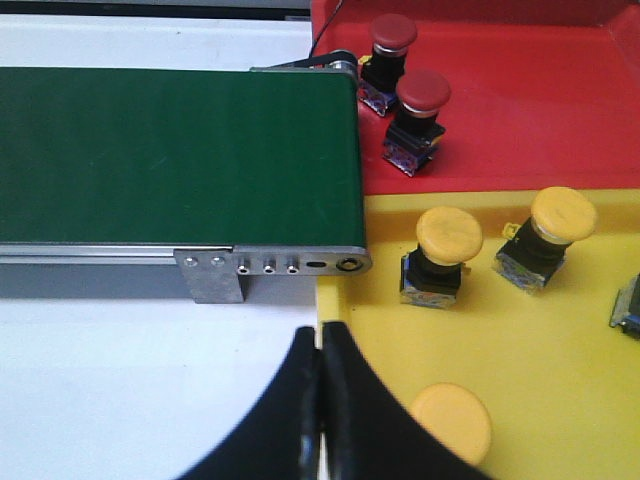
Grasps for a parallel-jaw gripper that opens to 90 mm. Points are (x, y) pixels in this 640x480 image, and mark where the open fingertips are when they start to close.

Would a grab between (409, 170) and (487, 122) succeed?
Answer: No

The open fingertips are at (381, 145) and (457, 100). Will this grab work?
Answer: Yes

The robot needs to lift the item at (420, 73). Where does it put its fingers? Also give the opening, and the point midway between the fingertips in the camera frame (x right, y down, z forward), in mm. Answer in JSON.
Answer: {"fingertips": [[377, 110], [456, 127]], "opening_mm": 60, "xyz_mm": [75, -83, 371]}

